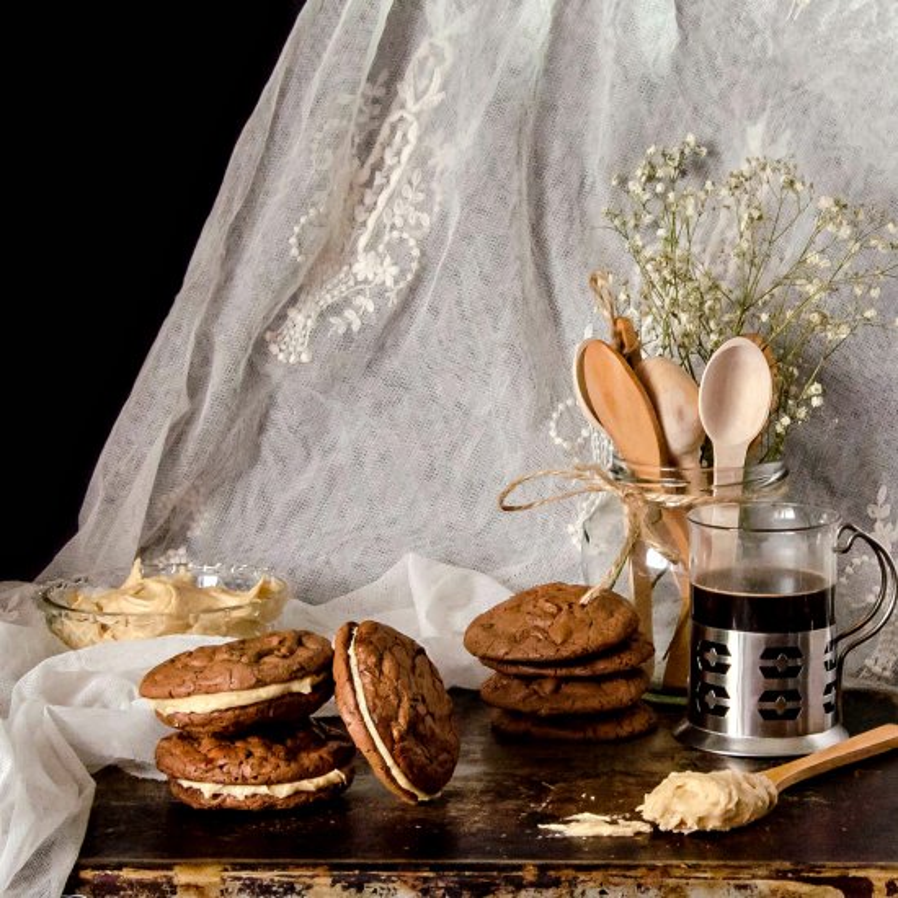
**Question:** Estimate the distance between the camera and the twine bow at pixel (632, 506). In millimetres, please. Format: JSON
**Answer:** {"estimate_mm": 1192}

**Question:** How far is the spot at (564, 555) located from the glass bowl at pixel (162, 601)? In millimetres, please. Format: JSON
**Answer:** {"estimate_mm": 227}

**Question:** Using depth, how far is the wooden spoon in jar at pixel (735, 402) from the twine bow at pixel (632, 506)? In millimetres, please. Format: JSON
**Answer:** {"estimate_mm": 68}

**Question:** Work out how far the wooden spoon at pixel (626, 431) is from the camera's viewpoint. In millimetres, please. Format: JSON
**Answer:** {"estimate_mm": 1192}

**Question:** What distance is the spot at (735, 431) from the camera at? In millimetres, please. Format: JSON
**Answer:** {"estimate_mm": 1180}

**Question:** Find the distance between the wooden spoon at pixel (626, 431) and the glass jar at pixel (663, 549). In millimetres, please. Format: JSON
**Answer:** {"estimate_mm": 58}

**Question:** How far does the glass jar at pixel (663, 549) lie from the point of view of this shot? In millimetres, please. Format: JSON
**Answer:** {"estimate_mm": 1201}

